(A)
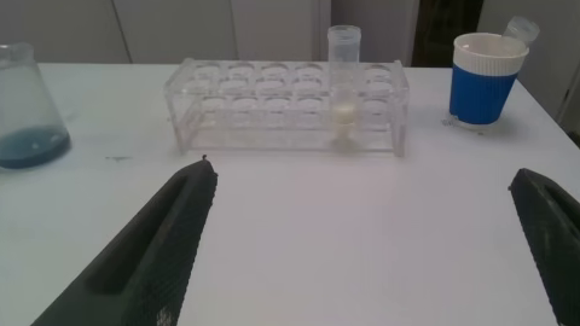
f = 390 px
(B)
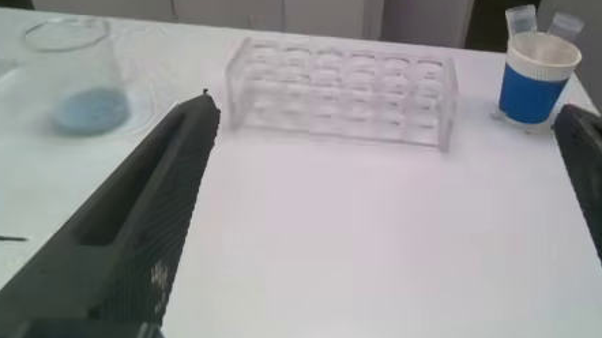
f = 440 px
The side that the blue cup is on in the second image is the right.
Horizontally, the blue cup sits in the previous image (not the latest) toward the right.
